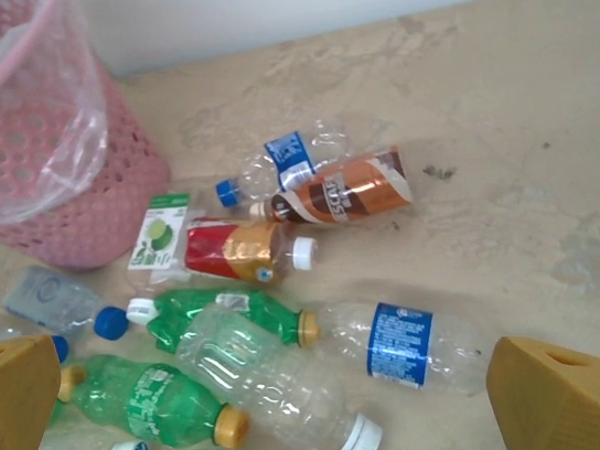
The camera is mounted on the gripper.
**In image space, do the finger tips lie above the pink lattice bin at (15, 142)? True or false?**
False

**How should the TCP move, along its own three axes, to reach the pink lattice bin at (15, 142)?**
Left: 21.0 cm / down: 4.4 cm / forward: 26.2 cm

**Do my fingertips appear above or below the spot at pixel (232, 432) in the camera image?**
Above

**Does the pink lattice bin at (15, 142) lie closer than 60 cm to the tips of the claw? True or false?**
True

